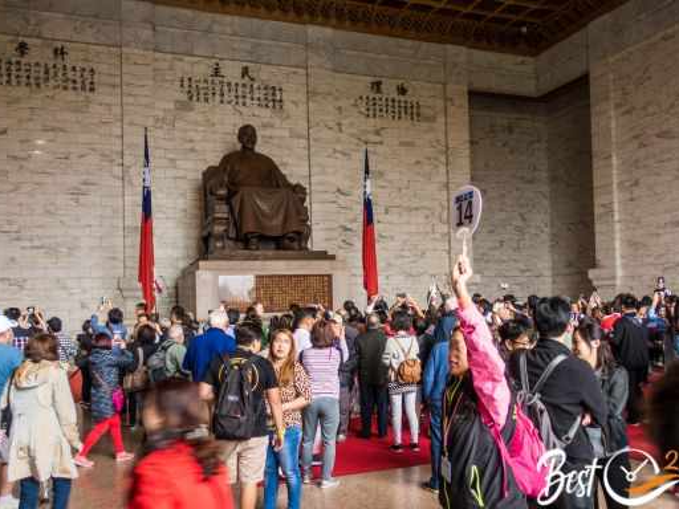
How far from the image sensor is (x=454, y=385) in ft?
8.18

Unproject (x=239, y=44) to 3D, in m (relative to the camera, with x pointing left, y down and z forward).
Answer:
(2.11, -4.45, 13.97)

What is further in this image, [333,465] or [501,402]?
[333,465]

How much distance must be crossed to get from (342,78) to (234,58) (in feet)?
8.11

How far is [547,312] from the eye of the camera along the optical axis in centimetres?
270

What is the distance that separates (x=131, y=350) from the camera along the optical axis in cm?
690

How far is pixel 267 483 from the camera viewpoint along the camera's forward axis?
4.05 meters

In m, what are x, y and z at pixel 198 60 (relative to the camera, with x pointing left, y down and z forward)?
(2.92, -4.02, 13.68)

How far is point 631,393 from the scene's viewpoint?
20.3ft

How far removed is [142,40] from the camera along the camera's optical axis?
13203mm

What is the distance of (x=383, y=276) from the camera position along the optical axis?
1465cm

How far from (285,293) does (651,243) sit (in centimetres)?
765

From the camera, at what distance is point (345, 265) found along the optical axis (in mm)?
11482

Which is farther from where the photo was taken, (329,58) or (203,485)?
(329,58)

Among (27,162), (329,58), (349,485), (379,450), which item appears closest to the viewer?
(349,485)

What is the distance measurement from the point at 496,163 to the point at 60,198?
10.6 m

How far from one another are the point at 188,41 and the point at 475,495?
42.5ft

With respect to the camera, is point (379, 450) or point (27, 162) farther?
point (27, 162)

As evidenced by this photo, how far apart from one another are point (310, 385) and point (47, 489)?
2.21 m

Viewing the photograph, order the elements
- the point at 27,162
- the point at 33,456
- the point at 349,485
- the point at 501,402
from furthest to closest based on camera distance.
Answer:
the point at 27,162 → the point at 349,485 → the point at 33,456 → the point at 501,402

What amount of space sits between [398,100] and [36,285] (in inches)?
341

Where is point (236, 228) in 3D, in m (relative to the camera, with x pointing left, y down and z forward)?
(1.81, -0.46, 11.63)

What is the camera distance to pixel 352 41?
49.1 ft
